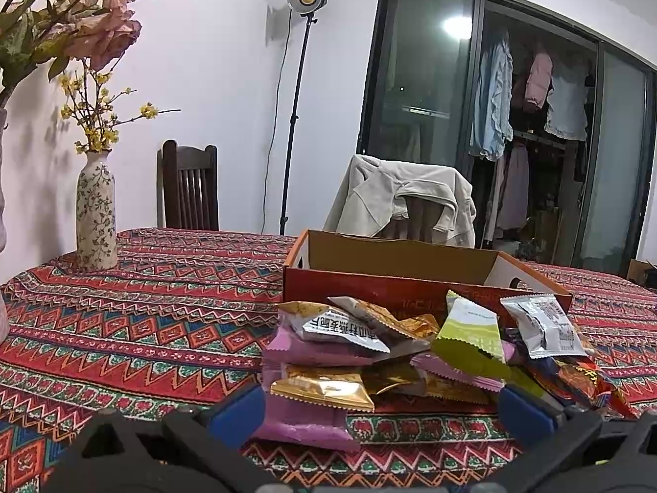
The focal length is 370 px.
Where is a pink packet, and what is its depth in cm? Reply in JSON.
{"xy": [287, 347], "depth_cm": 25.5}
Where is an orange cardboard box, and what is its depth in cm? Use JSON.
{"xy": [341, 261], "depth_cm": 58.5}
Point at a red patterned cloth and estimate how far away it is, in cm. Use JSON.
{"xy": [159, 332], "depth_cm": 32.8}
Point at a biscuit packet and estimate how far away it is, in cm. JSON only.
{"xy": [314, 321], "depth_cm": 24.9}
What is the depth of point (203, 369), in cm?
28.6
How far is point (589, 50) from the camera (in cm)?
215.2
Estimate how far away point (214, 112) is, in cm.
114.4
